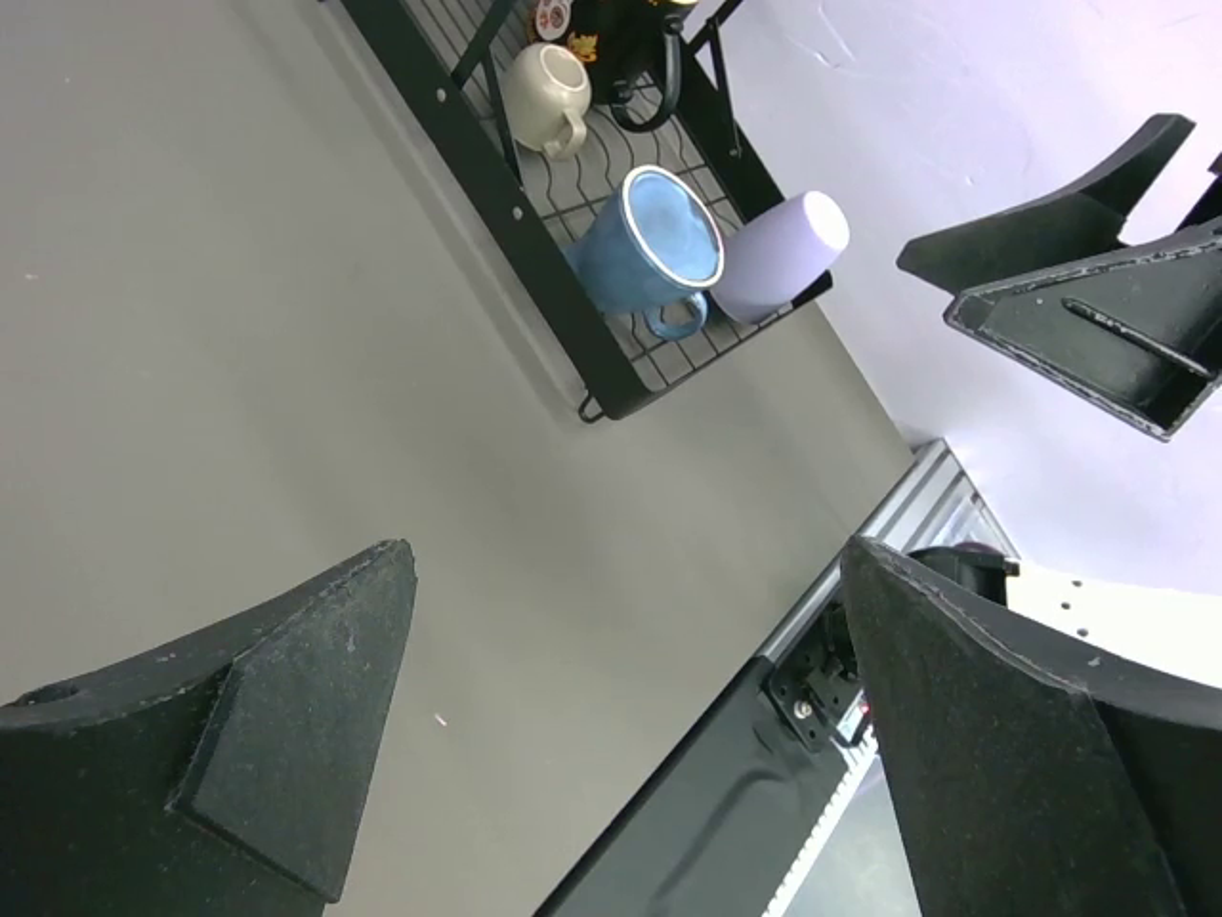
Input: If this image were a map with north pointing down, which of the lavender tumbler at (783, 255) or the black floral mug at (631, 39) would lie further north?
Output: the lavender tumbler
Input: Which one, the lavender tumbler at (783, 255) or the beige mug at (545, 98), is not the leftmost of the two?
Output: the lavender tumbler
